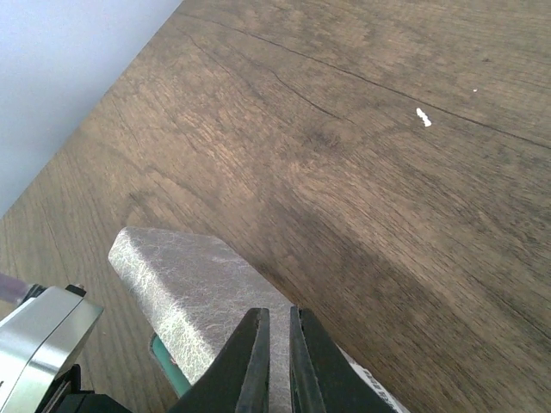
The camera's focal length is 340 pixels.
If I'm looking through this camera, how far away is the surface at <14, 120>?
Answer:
roughly 0.449 metres
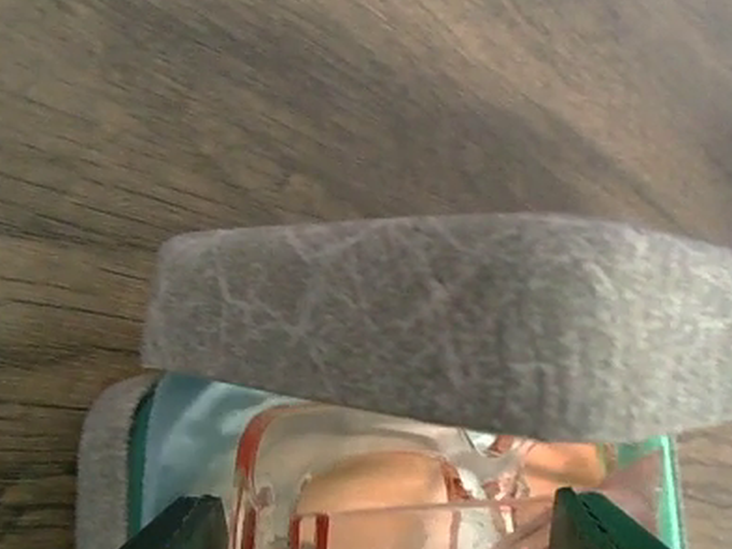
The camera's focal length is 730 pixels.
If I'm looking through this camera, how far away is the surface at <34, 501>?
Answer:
roughly 0.101 metres
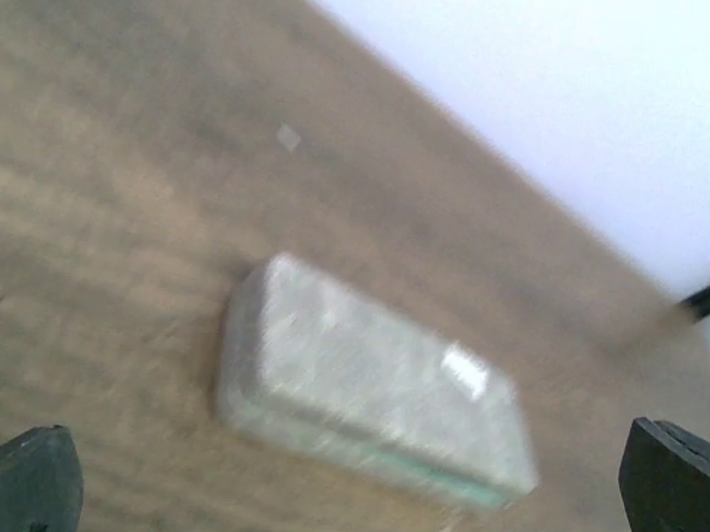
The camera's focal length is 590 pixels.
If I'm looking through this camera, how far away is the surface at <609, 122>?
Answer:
roughly 0.676 metres
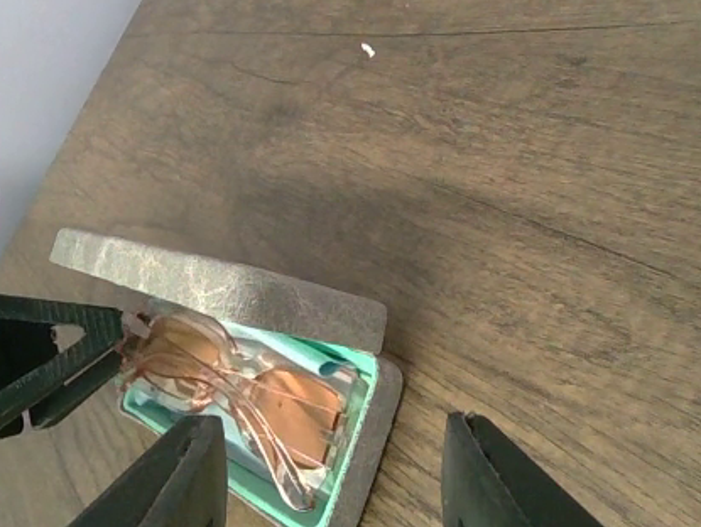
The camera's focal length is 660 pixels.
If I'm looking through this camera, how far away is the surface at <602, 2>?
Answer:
roughly 0.240 metres
